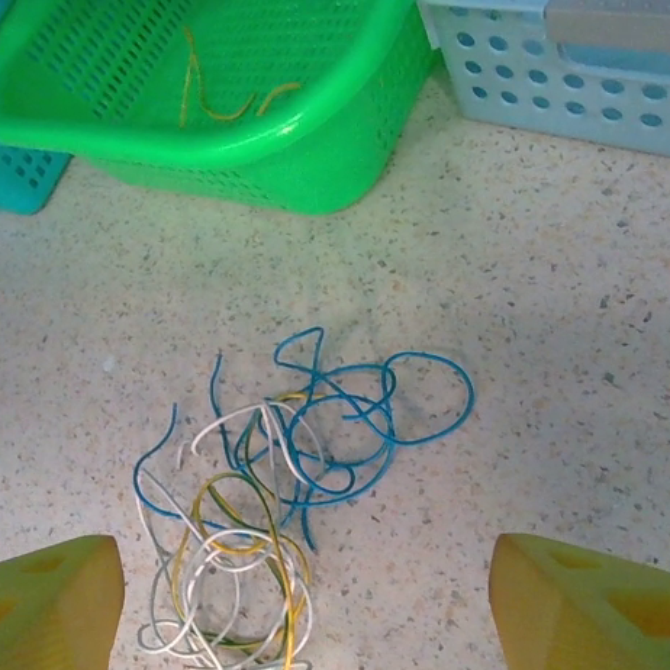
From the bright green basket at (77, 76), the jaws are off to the right as seen in the photo.
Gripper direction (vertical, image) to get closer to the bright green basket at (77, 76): up.
